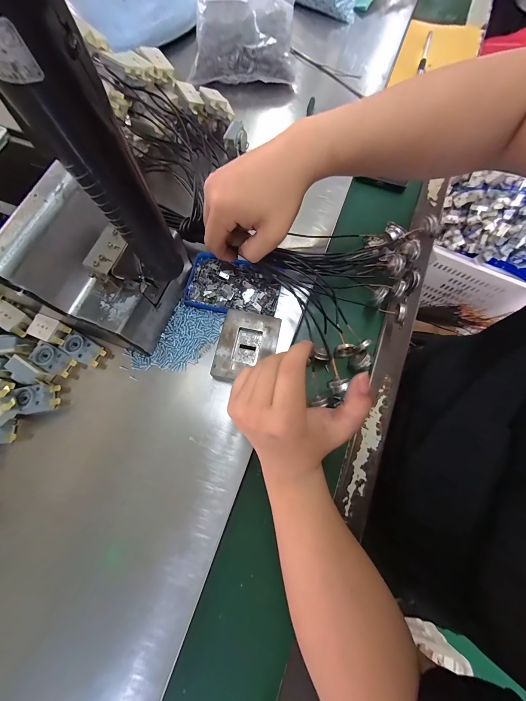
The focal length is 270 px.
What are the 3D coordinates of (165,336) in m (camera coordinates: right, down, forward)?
(-0.117, -0.017, 0.321)

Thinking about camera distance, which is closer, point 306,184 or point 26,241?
point 26,241

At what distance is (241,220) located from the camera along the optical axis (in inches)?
9.76

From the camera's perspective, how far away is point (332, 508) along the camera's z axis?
0.25 metres

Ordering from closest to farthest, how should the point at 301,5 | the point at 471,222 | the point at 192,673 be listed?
the point at 301,5 < the point at 192,673 < the point at 471,222

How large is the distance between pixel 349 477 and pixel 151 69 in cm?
54.5

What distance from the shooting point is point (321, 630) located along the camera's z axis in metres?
0.23

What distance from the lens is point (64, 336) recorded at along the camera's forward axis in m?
0.31

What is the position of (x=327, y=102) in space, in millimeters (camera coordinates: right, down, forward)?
(128, -488, 525)

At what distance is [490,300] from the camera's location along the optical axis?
986 millimetres

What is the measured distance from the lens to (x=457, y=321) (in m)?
0.99

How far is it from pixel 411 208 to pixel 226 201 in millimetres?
320

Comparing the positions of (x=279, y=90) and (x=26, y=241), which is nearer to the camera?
(x=26, y=241)

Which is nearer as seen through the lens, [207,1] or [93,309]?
[93,309]

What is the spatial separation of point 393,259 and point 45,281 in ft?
1.15

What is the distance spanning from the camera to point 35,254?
20.6cm

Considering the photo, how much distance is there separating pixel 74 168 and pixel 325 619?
0.37 metres

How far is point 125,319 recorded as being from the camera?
24.8cm

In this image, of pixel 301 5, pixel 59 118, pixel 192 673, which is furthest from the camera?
pixel 192 673

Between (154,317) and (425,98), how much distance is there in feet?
1.07

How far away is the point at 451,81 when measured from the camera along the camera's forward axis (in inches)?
9.23

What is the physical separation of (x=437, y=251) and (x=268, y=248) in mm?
906

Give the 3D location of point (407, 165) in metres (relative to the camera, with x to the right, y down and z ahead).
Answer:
(0.152, -0.194, 0.280)
